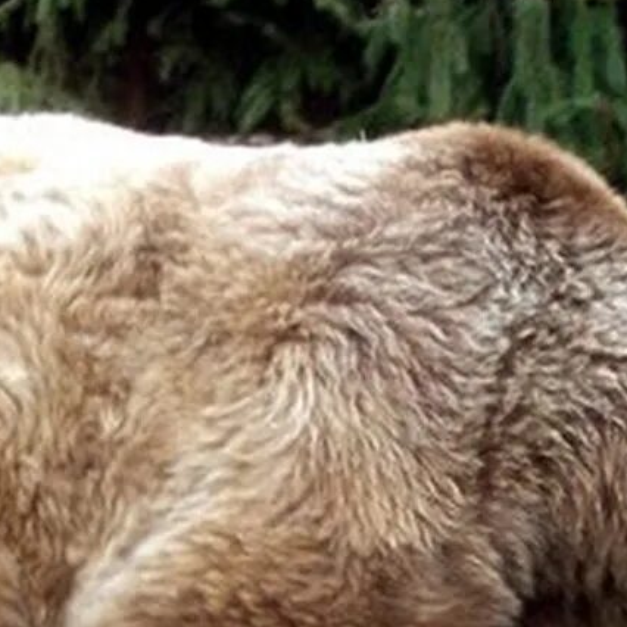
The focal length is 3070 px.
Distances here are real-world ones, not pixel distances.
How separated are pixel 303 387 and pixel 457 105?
4.06 m

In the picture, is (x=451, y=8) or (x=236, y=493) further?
(x=451, y=8)

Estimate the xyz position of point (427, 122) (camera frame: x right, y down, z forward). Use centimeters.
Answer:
(32, -54, 875)

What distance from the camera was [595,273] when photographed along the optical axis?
518cm

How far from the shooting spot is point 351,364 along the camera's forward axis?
490 centimetres

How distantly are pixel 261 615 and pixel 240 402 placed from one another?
14.4 inches

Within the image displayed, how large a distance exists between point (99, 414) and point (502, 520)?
26.6 inches

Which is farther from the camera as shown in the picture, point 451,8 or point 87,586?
point 451,8

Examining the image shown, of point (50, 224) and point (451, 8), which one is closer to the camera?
point (50, 224)

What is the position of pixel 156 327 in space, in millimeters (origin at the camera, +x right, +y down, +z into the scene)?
(-252, 23, 4942)

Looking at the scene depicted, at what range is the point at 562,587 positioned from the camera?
5163 mm

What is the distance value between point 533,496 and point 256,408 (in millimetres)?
505

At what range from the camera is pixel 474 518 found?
16.1 feet

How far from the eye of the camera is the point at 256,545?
4720mm

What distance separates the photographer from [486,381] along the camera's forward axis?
499 centimetres

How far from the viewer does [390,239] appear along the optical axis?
506 centimetres

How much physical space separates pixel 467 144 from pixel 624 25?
3960 mm

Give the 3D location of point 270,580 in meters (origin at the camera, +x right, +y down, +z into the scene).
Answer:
(-0.07, 0.41, 4.70)

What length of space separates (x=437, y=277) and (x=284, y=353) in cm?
31

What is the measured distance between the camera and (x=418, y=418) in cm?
490

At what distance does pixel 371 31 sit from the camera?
8736mm
